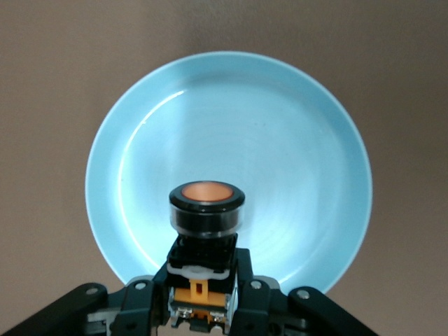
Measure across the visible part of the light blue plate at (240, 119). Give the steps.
Physical size ≈ 18.1 cm
Edge pixels: (88, 161), (370, 178)
Size in the image = √((370 − 88)² + (178 − 161)²) = 283 px
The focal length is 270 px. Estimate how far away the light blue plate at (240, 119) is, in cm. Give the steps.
Distance from the camera = focal length × physical size ÷ size in the image = 270 × 18.1 ÷ 283 = 17.3 cm
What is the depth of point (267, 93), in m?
0.174
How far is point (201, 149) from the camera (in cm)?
18.6
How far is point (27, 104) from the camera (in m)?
0.189
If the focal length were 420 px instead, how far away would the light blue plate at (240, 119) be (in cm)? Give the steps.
Distance from the camera = focal length × physical size ÷ size in the image = 420 × 18.1 ÷ 283 = 26.9 cm
